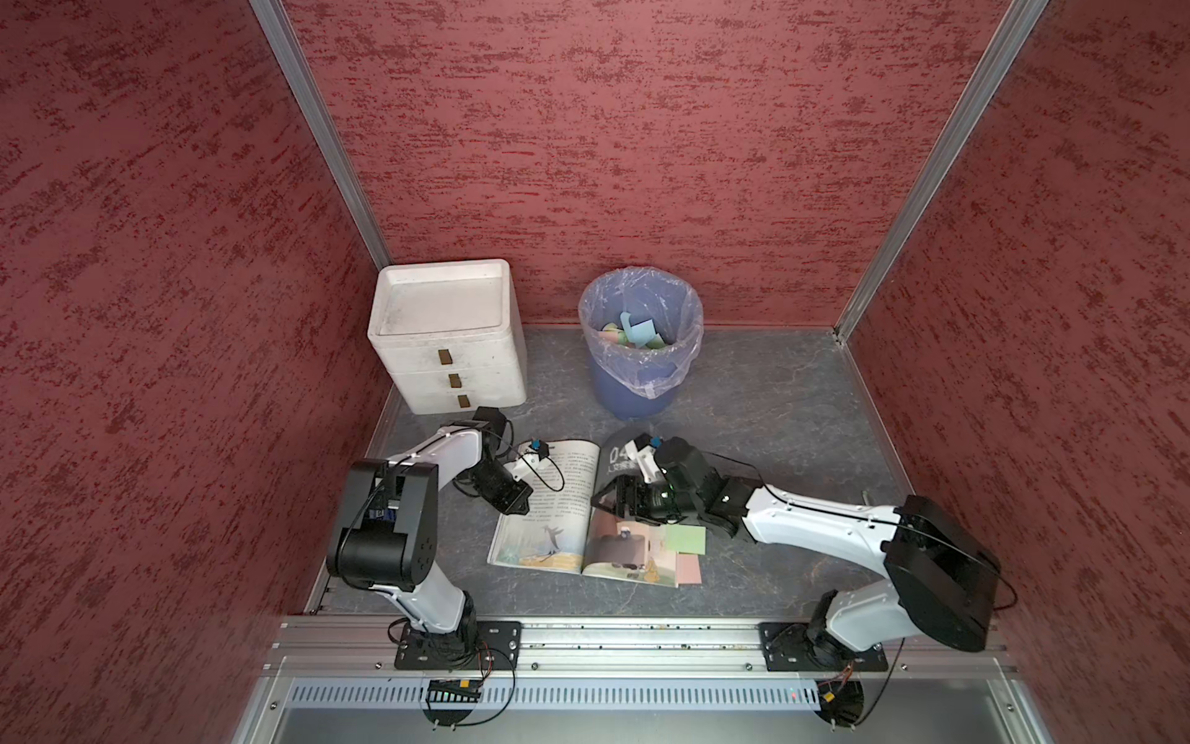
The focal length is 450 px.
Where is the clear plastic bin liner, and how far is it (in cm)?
(664, 302), 99.2 cm
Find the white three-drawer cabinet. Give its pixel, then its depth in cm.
(451, 333), 87.6 cm
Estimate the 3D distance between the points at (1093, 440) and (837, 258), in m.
0.616
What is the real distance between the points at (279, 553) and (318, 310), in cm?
44.0
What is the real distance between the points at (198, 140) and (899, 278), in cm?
131.4
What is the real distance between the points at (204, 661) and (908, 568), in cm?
89.9
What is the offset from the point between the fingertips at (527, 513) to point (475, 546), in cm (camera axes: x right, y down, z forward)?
-9.3, 5.4, -3.4
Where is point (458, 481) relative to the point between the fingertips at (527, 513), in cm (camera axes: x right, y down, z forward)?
-8.8, -10.0, -14.8
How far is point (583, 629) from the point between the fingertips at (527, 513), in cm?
23.5
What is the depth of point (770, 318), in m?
1.261
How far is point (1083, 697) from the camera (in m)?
0.634
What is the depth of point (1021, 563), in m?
0.734
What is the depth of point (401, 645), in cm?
75.0
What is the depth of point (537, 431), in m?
1.029
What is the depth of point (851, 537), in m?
0.487
